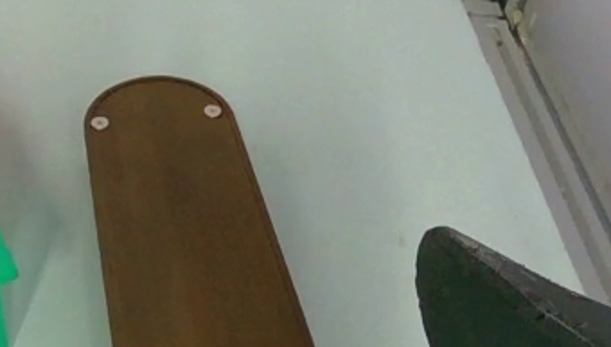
the point at <284, 51> z-depth: 62.4 cm
the point at <363, 36> depth value: 65.2 cm
viewer distance to the point at <184, 286>: 42.4 cm
further back: the point at <556, 148> or the point at <326, 297>: the point at <556, 148>
the point at <525, 274> distance from viewpoint: 11.9 cm
lens-to-point at <362, 196> distance: 51.8 cm
the point at <284, 51> to the point at <363, 36> dist: 7.2 cm
